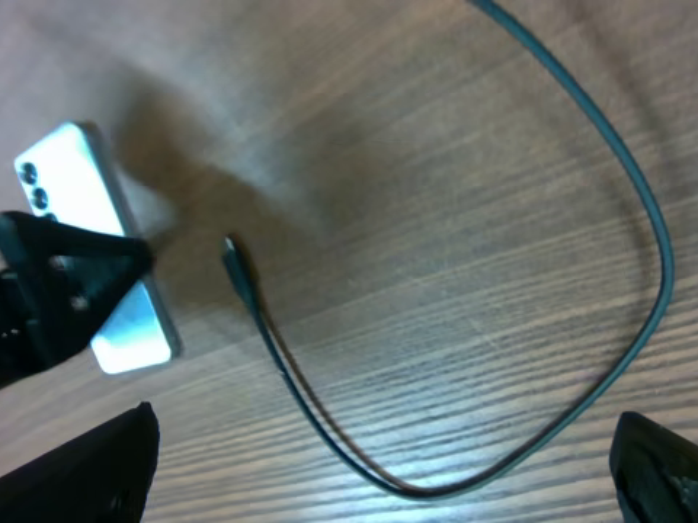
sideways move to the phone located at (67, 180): 7.5 inches left.
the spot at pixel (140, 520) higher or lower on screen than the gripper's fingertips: Lower.
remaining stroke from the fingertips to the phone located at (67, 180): 7.8 inches.
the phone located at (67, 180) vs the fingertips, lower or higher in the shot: Higher.
